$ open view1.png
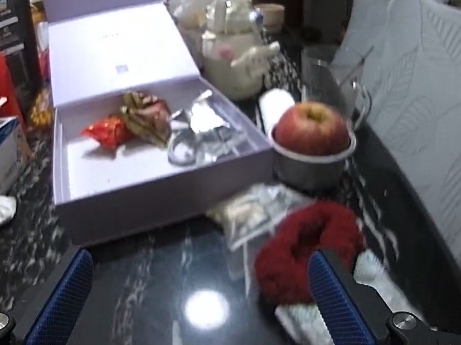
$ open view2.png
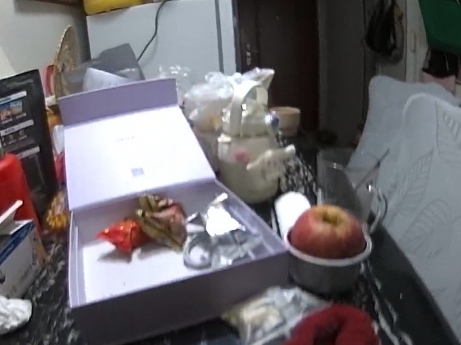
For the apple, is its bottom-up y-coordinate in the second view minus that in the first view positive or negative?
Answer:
negative
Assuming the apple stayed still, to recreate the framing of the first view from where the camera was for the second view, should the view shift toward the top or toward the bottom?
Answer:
toward the bottom
